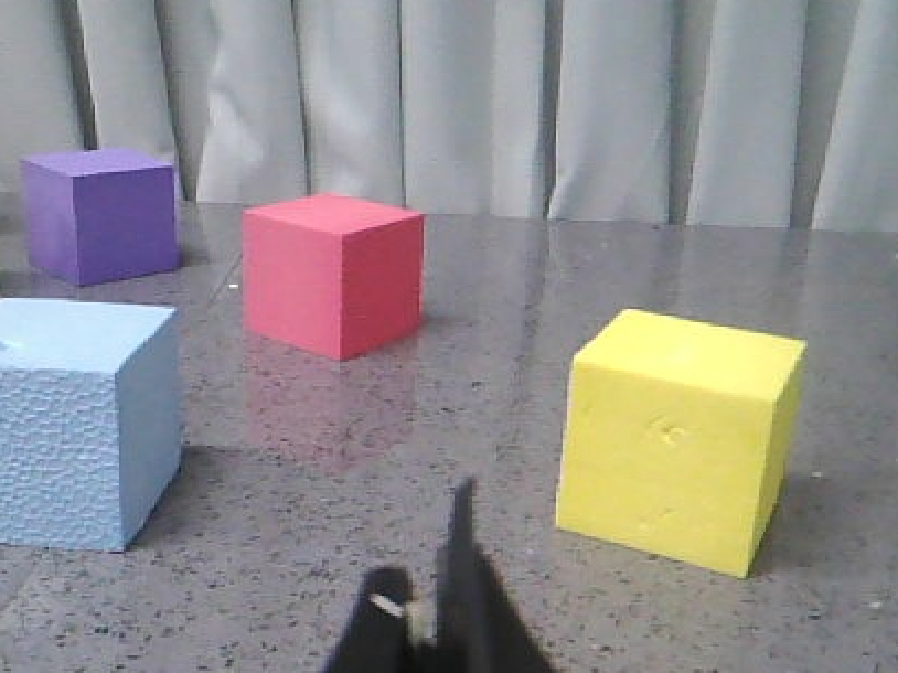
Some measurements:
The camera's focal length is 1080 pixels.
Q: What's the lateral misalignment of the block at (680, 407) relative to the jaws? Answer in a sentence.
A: The sideways correction needed to align the end effector with the block at (680, 407) is 7.6 cm right.
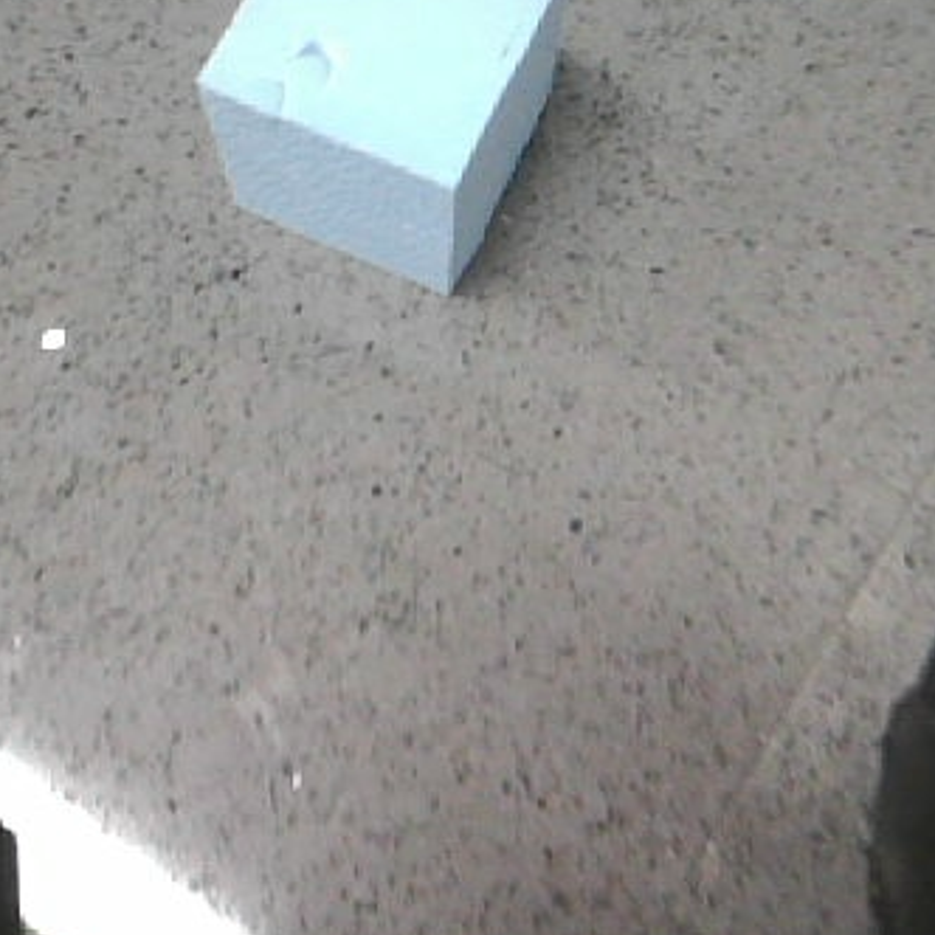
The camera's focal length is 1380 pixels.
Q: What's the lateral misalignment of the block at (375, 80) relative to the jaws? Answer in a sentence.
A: The sideways correction needed to align the end effector with the block at (375, 80) is 1.1 cm left.
